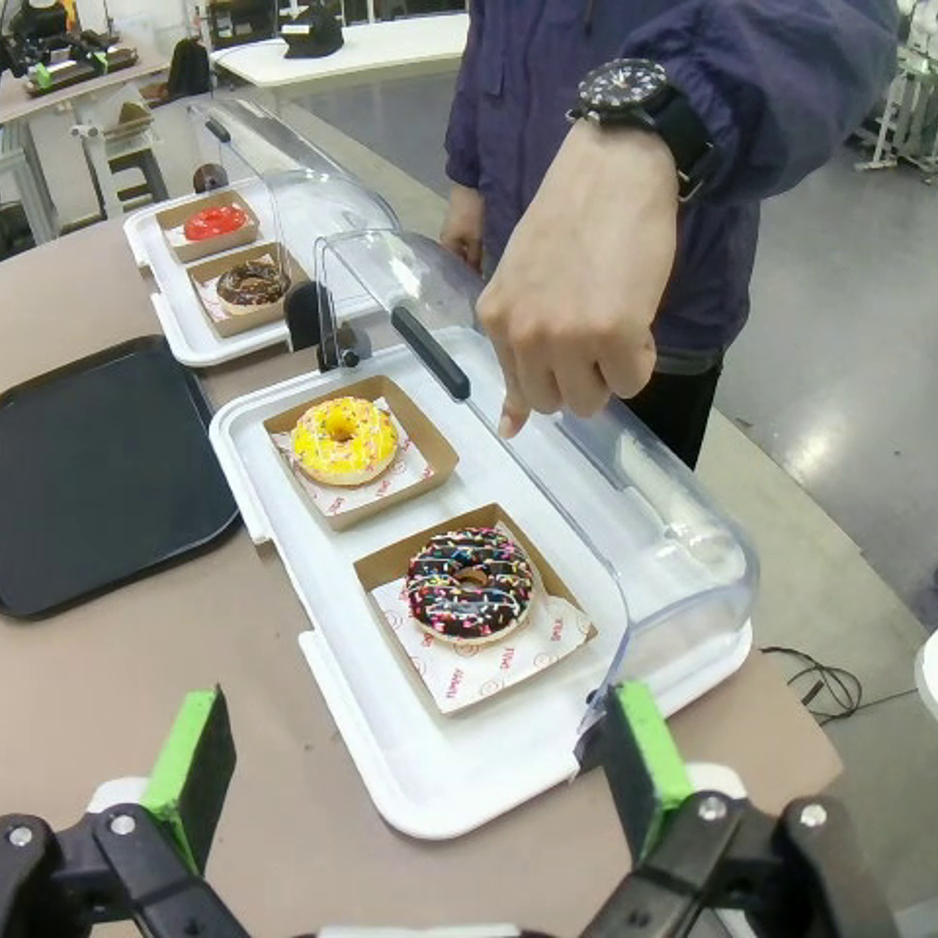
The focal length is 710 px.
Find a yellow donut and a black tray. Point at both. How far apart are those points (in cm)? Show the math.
Yellow donut: at (342, 438), depth ≈ 64.7 cm
Black tray: at (100, 487), depth ≈ 68.9 cm
Difference in the image plane ≈ 25.4 cm
Depth difference = 68.9 - 64.7 = 4.2 cm
Straight-line distance = √(difference in the image plane² + depth difference²) = √(25.4² + 4.2²) = 25.7 cm
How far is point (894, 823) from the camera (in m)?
1.037
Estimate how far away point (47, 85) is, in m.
1.644
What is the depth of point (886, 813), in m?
1.054
